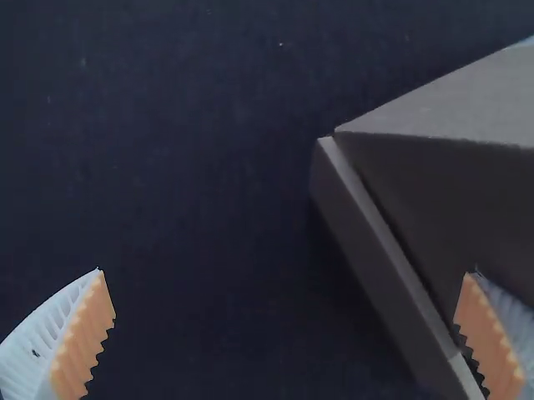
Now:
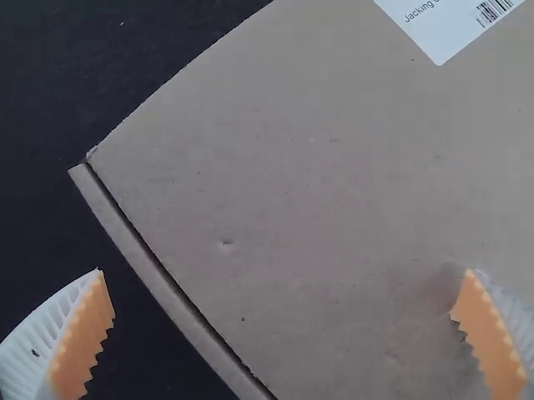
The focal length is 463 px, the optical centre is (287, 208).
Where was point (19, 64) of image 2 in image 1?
[164, 50]
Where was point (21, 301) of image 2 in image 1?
[131, 266]
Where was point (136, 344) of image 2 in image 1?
[256, 319]
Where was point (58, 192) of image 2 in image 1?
[200, 173]
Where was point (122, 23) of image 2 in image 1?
[278, 45]
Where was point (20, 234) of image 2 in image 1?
[146, 204]
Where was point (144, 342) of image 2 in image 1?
[265, 319]
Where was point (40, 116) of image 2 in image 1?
[187, 102]
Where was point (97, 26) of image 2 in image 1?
[253, 40]
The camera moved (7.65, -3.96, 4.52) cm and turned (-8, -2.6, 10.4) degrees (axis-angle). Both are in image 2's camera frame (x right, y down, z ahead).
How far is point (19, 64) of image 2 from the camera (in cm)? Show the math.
Same point in image 1: (164, 50)
Lens distortion: too large to triangulate
Depth by eye ≈ 22.7 cm
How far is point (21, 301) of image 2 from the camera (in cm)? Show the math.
Same point in image 1: (131, 266)
Lens distortion: too large to triangulate
Depth by eye ≈ 21.3 cm
